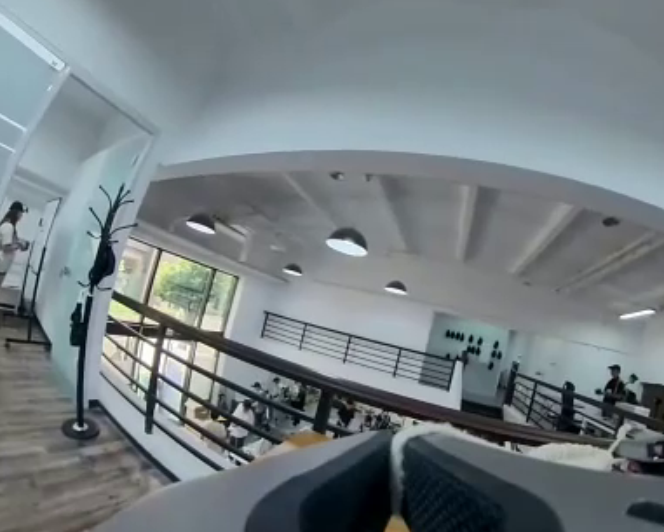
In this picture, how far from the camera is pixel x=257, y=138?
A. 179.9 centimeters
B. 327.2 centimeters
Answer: A
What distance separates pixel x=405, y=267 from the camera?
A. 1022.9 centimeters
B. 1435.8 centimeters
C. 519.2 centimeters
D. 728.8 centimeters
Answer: D
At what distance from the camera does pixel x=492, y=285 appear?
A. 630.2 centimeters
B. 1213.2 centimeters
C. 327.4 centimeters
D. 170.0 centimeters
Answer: A
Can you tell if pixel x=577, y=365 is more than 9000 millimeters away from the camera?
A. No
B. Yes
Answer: A
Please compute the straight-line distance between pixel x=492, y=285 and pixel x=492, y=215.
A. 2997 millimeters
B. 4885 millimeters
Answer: A
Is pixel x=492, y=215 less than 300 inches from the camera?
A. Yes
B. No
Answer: A
